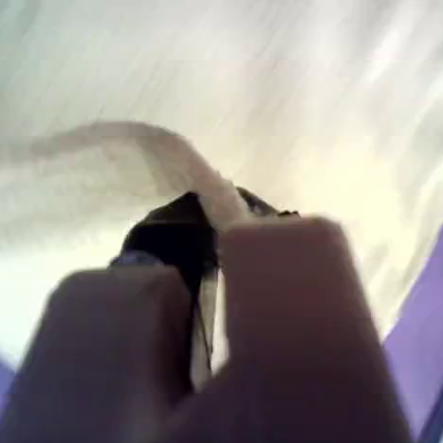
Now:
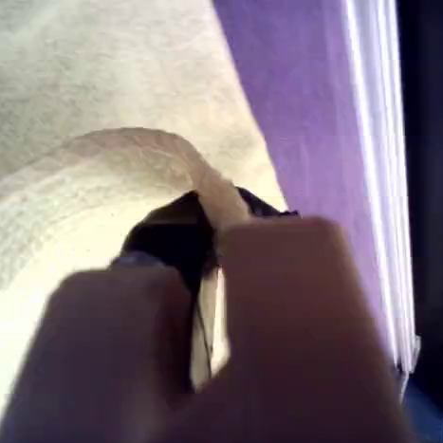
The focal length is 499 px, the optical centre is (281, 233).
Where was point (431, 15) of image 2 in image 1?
out of view
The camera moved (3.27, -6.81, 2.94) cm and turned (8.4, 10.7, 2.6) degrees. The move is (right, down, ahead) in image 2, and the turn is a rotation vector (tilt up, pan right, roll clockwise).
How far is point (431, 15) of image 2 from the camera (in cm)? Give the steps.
In image 1: out of view, so can't triangulate
Estimated depth ≈ 34.4 cm
